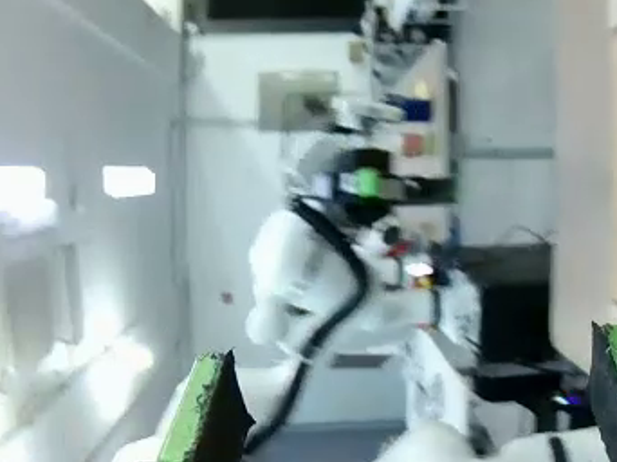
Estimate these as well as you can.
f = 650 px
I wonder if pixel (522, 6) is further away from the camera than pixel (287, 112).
No
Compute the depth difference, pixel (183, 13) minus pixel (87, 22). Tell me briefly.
Roughly 6.3 feet farther from the camera.
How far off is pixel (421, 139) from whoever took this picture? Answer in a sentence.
It's 6.0 feet away.
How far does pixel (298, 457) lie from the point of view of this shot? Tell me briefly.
Estimated at 17.5 feet.
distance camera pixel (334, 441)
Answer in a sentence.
The camera is 18.5 feet from pixel (334, 441).
